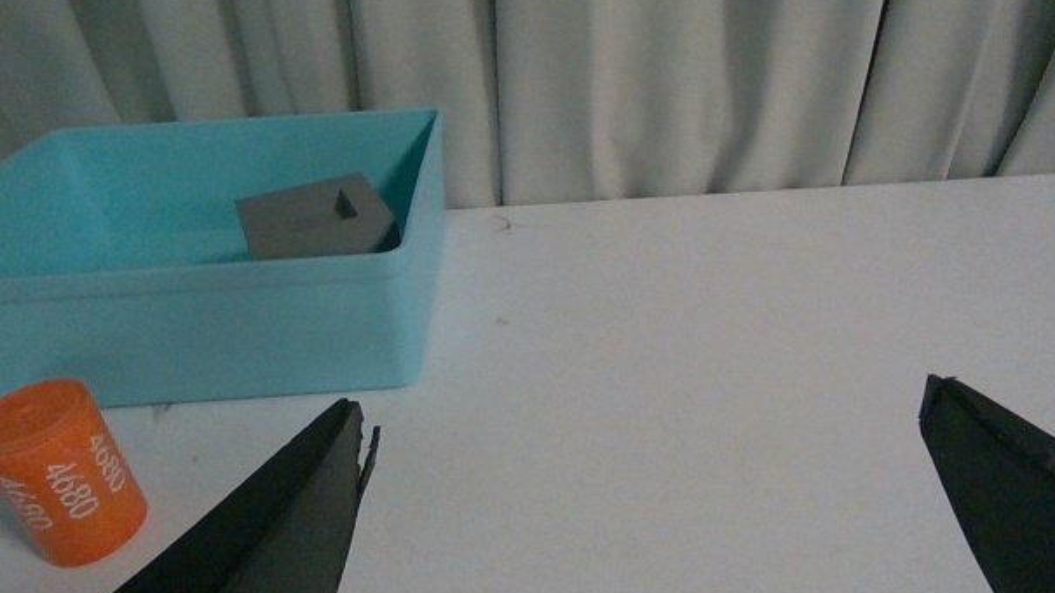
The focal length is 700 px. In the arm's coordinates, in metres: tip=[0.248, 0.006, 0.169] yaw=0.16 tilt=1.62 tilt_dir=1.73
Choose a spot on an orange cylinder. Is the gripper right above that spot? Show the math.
Orange cylinder: at (67, 483)
Spot straight below the gripper: below the picture
Gap right in the picture ≈ -0.234 m
Gap up in the picture ≈ 0.144 m
Picture right, in the arm's axes = (cos(yaw), sin(yaw)) = (cos(0.16), sin(0.16)) = (0.987, 0.159)
Picture up, in the arm's axes = (-sin(yaw), cos(yaw)) = (-0.159, 0.987)
Move = gap right × picture right + gap up × picture up = -0.234 × (0.987, 0.159) + 0.144 × (-0.159, 0.987) = (-0.254, 0.105) m
New position = tip + move = (0.248, 0.006) + (-0.254, 0.105) = (-0.006, 0.111) m
Distance to move = √((-0.254)² + 0.105²) = 0.275 m
Lined up (within 0.02 m)? 0.275 ≥ 0.02, so no
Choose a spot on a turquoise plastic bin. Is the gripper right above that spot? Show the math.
Turquoise plastic bin: at (300, 320)
Spot straight below the gripper: below the picture
Gap right in the picture ≈ -0.161 m
Gap up in the picture ≈ 0.250 m
Picture right, in the arm's axes = (cos(yaw), sin(yaw)) = (cos(0.16), sin(0.16)) = (0.987, 0.159)
Picture up, in the arm's axes = (-sin(yaw), cos(yaw)) = (-0.159, 0.987)
Move = gap right × picture right + gap up × picture up = -0.161 × (0.987, 0.159) + 0.250 × (-0.159, 0.987) = (-0.199, 0.221) m
New position = tip + move = (0.248, 0.006) + (-0.199, 0.221) = (0.049, 0.227) m
Distance to move = √((-0.199)² + 0.221²) = 0.297 m
Lined up (within 0.02 m)? 0.297 ≥ 0.02, so no
